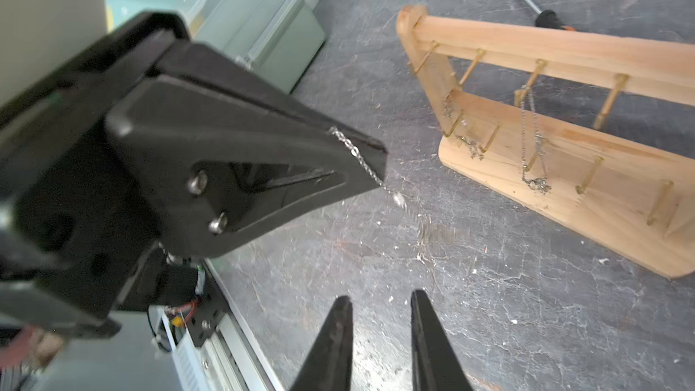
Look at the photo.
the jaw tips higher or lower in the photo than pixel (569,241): lower
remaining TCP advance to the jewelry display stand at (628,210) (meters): 0.15
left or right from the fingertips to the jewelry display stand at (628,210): right
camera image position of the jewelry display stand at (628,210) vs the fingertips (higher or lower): higher
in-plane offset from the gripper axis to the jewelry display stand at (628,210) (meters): 0.22 right, 0.06 down
